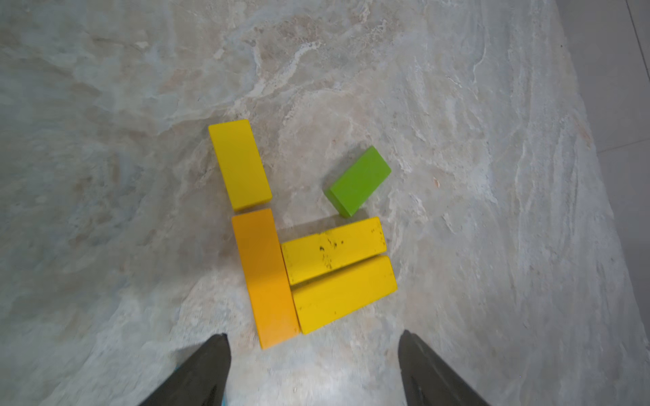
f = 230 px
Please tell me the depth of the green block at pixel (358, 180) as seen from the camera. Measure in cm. 20.3
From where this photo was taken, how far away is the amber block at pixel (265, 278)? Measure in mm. 157
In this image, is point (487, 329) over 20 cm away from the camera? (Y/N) Y
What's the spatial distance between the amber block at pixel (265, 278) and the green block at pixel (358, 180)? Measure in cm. 11.0
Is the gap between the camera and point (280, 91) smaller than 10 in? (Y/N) Y
